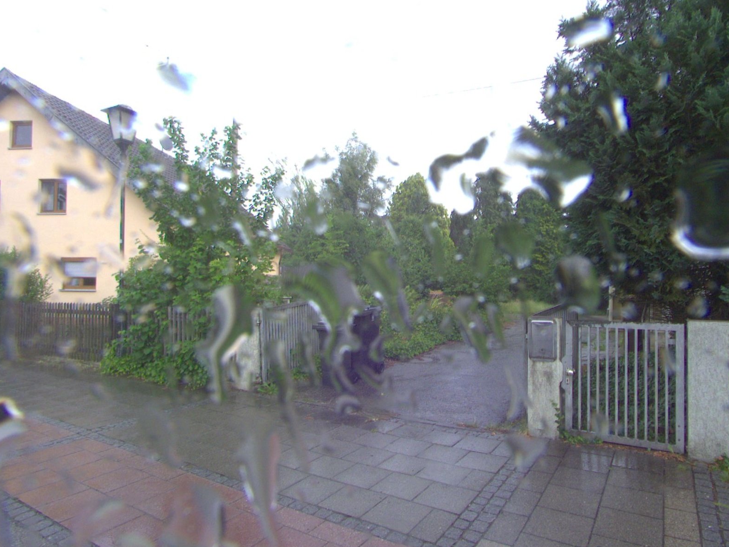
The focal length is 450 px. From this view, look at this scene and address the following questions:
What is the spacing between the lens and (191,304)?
22.8 ft

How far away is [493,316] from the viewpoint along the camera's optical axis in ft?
51.1

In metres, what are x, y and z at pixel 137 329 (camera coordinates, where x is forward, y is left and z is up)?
(7.14, 3.43, -0.83)

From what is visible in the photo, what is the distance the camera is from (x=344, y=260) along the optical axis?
1318 cm

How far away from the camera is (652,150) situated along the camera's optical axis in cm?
367

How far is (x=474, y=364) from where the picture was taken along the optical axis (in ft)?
24.7

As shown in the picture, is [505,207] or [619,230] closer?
[619,230]

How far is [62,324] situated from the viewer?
29.3 feet

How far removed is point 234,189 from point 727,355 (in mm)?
7219

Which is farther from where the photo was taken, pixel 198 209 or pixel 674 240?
pixel 198 209

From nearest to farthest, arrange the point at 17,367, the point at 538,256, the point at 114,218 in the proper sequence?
the point at 17,367 → the point at 114,218 → the point at 538,256

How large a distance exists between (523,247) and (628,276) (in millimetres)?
35487

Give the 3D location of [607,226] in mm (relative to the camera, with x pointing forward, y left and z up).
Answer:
(4091, -2261, 418)

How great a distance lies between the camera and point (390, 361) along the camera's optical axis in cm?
814

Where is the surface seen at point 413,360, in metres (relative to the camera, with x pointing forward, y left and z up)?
(8.29, -0.90, -1.55)

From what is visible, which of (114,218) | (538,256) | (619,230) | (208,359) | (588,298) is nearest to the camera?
(619,230)

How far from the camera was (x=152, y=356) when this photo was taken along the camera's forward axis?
23.9 ft

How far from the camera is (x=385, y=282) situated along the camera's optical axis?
1599cm

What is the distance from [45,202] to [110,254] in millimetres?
3202

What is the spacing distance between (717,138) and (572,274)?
26595 mm

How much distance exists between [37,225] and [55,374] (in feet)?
38.0

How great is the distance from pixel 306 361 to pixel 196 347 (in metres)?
1.67

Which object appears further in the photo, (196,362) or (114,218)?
(114,218)
